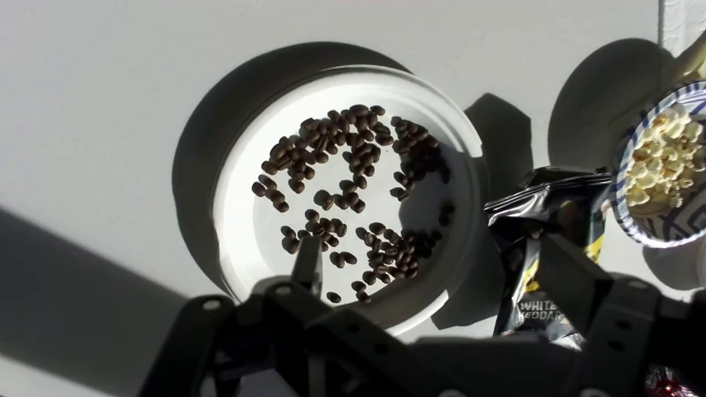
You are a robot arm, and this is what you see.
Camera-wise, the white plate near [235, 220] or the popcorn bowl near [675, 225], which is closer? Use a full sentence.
Of the popcorn bowl near [675, 225] and the white plate near [235, 220], the one nearer the lens is the white plate.
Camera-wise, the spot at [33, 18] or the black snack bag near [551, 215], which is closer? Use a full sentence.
Of the black snack bag near [551, 215] and the spot at [33, 18], the one nearer the lens is the spot at [33, 18].
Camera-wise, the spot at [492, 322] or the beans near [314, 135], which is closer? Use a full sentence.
Of the beans near [314, 135] and the spot at [492, 322], the one nearer the lens is the beans near [314, 135].
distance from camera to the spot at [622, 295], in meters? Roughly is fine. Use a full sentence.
The spot at [622, 295] lies at roughly 0.11 meters from the camera.
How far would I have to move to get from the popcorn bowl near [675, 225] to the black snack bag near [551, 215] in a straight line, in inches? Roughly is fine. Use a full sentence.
The straight-line distance between the popcorn bowl near [675, 225] and the black snack bag near [551, 215] is 6 inches.
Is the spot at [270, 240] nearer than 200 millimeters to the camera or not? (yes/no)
no
